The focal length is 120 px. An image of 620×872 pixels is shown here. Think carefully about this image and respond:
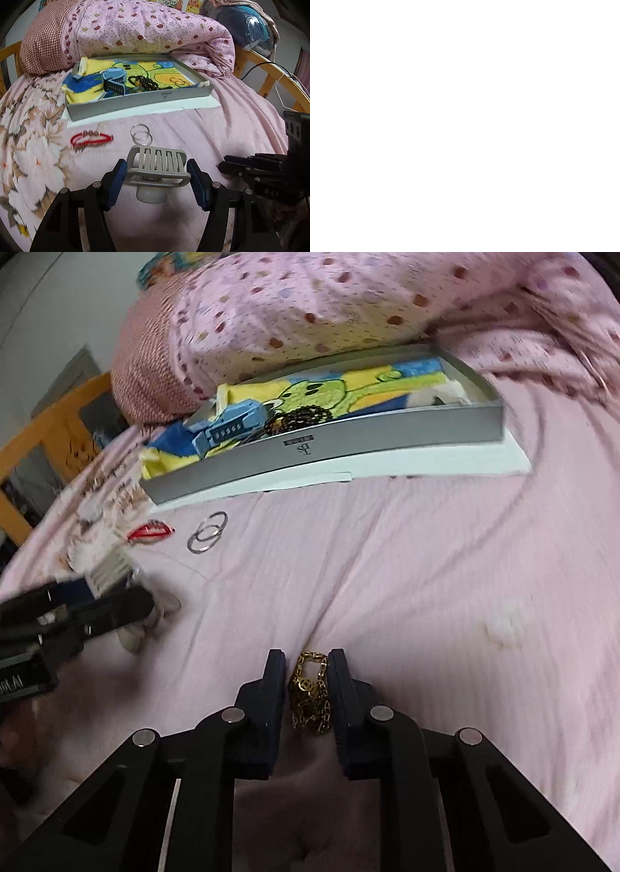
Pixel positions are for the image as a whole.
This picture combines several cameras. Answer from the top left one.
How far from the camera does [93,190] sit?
6.0cm

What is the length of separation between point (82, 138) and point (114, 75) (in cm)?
14.8

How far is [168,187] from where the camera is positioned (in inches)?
4.99

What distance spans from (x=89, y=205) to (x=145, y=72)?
35.1 centimetres

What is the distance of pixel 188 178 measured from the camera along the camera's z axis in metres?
0.090

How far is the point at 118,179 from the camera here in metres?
0.082

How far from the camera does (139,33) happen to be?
26.0 cm

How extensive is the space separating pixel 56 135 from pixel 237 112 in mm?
407

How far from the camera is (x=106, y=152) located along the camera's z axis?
0.143 meters

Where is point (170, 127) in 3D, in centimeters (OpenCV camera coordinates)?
(2.4, -0.6, 19.7)

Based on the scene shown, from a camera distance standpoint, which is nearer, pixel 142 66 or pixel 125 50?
pixel 125 50

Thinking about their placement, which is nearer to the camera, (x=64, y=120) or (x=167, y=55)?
(x=64, y=120)

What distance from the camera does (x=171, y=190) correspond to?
0.409 ft

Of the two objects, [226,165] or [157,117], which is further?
[157,117]

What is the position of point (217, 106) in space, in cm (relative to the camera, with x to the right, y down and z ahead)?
(16.0, -6.2, 27.6)

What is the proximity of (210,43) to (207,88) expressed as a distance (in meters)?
0.275

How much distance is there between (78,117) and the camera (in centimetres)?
16.8

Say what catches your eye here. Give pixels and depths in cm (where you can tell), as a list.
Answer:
- rolled pink quilt (145, 32): 26.3 cm
- red bracelet (91, 138)
- grey tray (139, 100): 20.5 cm
- wooden bed rail (271, 77)
- blue watch (114, 81)
